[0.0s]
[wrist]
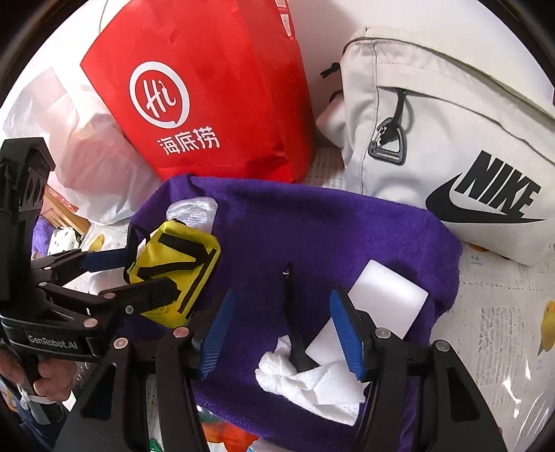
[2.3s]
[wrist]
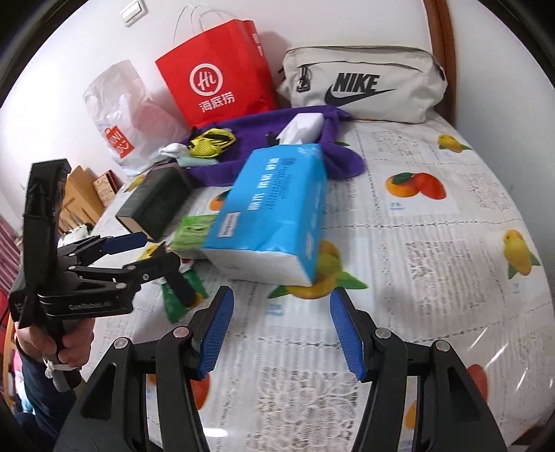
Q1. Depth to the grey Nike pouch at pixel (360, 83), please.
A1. Estimated at 12.3 inches.

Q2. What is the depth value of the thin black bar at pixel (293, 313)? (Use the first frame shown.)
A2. Roughly 6.6 inches.

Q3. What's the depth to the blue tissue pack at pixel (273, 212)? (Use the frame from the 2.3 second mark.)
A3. Its depth is about 6.9 inches.

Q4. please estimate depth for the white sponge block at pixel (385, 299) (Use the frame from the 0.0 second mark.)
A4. 4.8 inches.

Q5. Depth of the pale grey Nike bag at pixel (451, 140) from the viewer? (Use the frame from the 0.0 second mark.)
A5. Approximately 4.4 inches.

